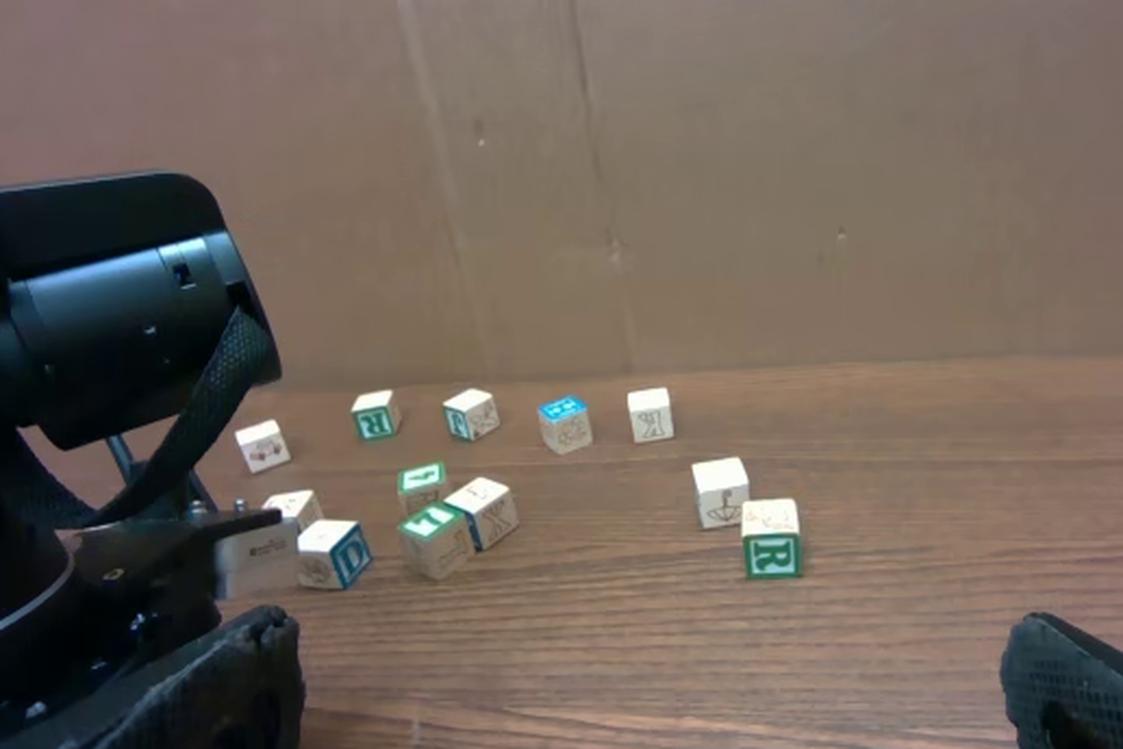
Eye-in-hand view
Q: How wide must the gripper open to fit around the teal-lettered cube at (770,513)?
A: 2.9 centimetres.
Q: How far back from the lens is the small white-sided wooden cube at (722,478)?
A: 41.9 centimetres.
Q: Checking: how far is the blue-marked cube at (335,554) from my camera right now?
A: 41.2 centimetres.
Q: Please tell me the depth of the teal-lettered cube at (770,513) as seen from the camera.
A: 38.1 centimetres.
